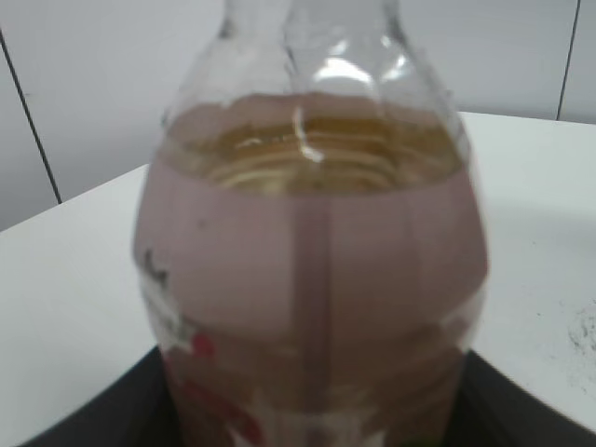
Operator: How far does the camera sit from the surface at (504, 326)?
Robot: ~28 cm
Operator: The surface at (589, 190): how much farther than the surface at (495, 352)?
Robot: ~15 cm
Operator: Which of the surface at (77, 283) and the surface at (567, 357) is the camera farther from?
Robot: the surface at (77, 283)
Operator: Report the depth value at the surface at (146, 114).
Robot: ~59 cm
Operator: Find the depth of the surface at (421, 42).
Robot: ~63 cm
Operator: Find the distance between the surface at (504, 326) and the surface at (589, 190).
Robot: ~21 cm
